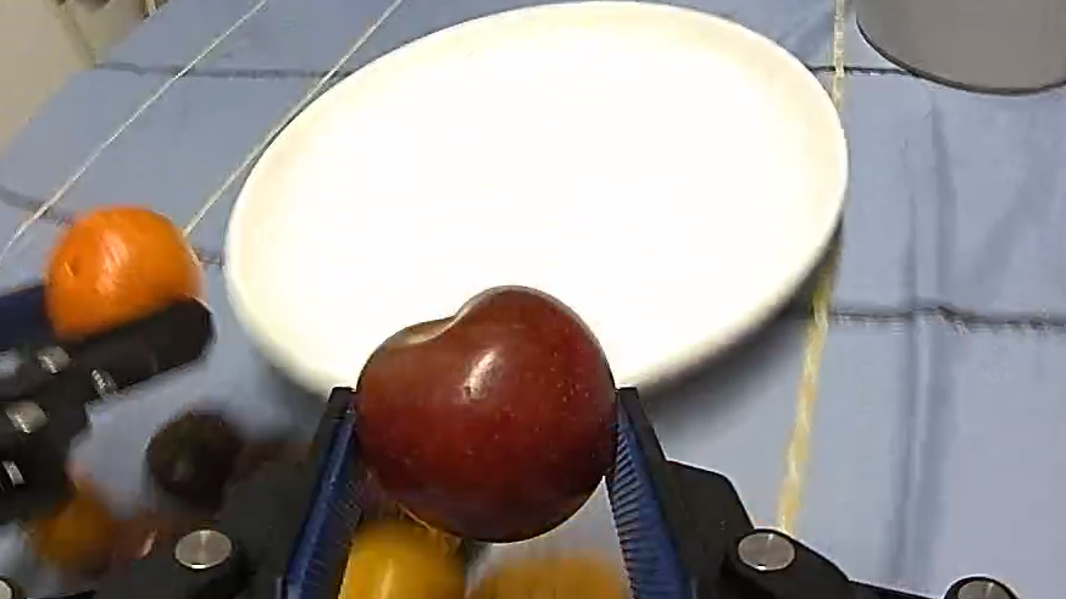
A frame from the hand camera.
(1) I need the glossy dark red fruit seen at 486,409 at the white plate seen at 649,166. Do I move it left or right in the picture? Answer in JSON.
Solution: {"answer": "right"}
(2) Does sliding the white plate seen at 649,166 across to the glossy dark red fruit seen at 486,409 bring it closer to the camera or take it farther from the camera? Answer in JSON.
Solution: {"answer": "closer"}
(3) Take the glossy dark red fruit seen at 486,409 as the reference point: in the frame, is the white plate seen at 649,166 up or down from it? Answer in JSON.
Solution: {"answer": "up"}
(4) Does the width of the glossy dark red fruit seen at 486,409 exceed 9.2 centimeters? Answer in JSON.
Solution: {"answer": false}
